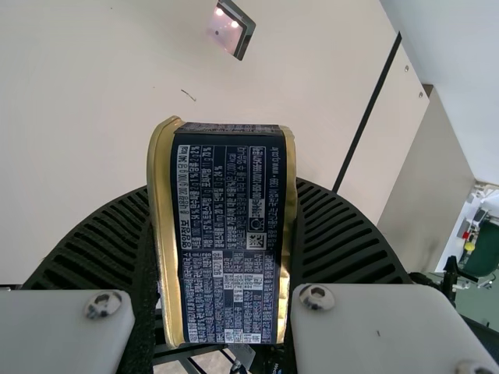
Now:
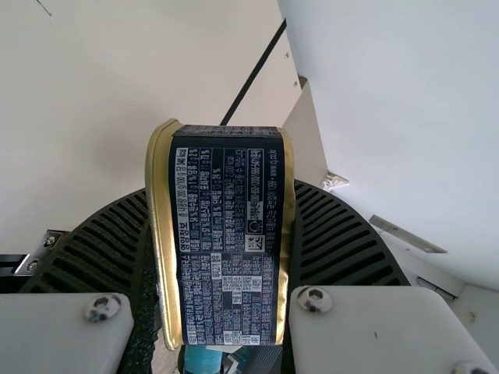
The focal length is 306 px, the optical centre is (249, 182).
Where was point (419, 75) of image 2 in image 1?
out of view
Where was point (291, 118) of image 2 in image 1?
[421, 130]
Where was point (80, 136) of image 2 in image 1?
hidden
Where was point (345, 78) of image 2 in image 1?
[486, 72]
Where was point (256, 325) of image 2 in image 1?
moved
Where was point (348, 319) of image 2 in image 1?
on the gripper
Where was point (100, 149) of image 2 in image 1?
hidden
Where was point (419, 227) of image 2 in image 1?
out of view
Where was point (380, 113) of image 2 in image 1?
out of view
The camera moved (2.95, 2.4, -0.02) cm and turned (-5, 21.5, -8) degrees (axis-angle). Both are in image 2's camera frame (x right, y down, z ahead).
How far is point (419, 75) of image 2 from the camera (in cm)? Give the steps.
Match in image 1: out of view, so can't triangulate
Depth by eye ~ 64.2 cm
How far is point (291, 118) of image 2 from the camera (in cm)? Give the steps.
Match in image 1: (421, 130)
Lens distortion: small
With the camera's turn undone = (421, 130) rotated by (5, -21.5, 8) degrees = (299, 125)
Shift in x = 299 - 291 = 8 px, too small to triangulate
Depth by eye ~ 95.8 cm
